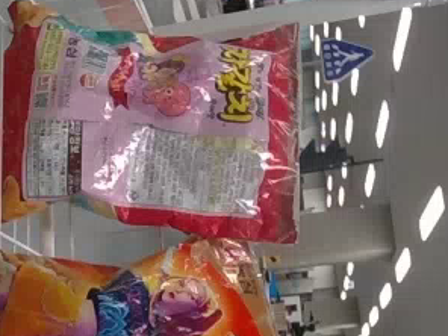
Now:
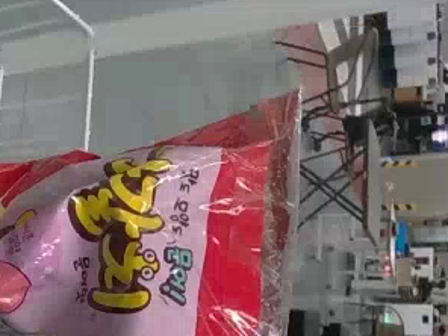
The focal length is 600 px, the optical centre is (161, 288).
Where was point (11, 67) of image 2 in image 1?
hidden
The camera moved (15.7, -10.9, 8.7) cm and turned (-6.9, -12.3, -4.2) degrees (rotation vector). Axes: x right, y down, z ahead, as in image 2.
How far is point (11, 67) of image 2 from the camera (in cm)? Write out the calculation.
Match in image 1: hidden, so can't triangulate
Estimated depth ≈ 40.7 cm
